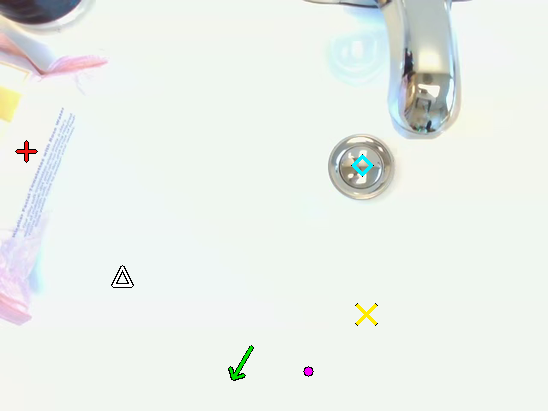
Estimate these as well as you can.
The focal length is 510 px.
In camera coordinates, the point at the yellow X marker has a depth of 47.9cm.
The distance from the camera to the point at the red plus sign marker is 51.4cm.
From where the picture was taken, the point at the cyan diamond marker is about 49.0cm away.
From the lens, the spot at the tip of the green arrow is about 48.0cm away.
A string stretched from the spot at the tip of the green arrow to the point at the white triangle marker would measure 14.6cm.
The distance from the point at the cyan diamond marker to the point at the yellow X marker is 14.0cm.
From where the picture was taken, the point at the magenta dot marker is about 47.5cm away.
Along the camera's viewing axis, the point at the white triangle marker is 50.5cm out.
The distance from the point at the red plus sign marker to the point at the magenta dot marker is 34.9cm.
